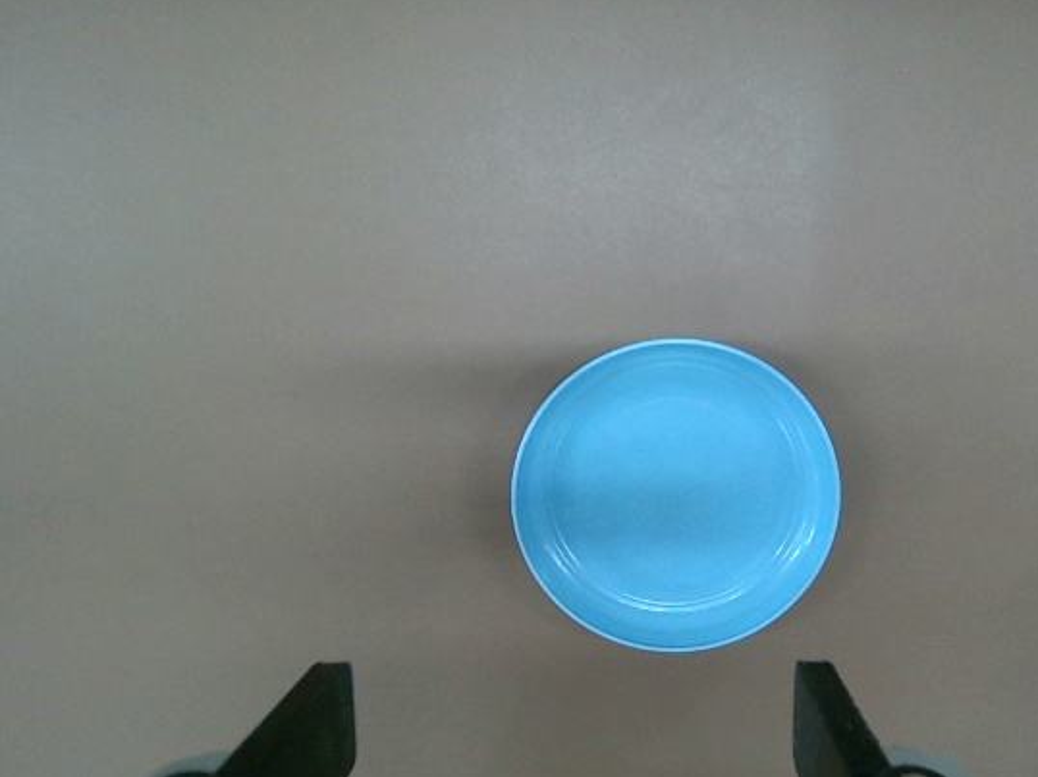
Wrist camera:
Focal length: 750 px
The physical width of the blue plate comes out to 197 mm.
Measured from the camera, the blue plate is 469 mm away.
